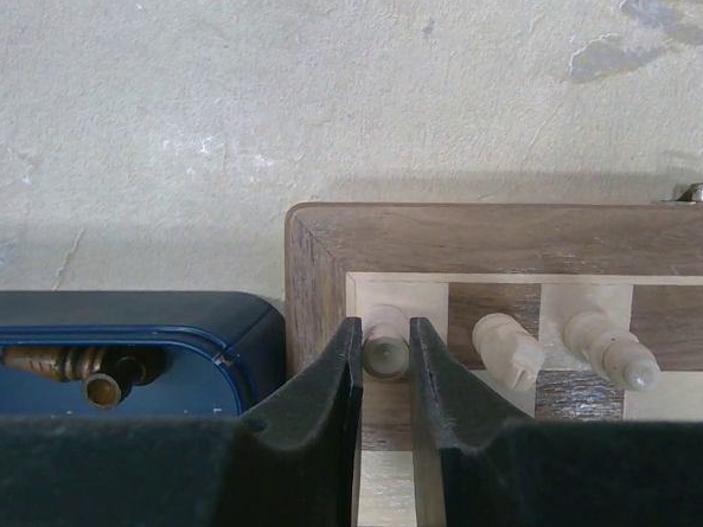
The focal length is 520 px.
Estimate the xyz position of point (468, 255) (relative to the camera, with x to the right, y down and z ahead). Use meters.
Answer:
(0.038, -0.003, 0.166)

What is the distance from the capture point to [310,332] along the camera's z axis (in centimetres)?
17.4

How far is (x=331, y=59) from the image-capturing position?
18.6cm

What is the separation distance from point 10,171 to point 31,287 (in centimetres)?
4.4

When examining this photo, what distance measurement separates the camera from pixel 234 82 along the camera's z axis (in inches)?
7.47

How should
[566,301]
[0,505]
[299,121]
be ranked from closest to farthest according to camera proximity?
[0,505]
[566,301]
[299,121]

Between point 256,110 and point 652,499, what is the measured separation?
0.183m

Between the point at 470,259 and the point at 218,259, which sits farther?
the point at 218,259

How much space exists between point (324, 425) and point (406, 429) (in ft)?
0.360

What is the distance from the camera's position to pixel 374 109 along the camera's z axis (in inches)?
7.34

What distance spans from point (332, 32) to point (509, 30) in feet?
0.204

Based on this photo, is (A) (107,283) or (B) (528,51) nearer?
(B) (528,51)

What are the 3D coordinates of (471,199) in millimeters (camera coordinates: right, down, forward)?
(44, -24, 187)

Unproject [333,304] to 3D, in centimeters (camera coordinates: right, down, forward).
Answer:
(-0.6, 1.4, 17.2)

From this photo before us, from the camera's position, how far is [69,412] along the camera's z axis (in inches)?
8.30

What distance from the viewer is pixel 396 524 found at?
0.180m

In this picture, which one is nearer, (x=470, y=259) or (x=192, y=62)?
(x=470, y=259)

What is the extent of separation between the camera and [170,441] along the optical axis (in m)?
0.034

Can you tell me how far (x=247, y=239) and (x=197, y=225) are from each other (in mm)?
19

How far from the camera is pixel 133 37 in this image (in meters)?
0.191

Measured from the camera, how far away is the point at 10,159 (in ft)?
0.660

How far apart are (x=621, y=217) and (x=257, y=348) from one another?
0.403 feet

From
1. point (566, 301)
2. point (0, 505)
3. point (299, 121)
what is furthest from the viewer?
point (299, 121)
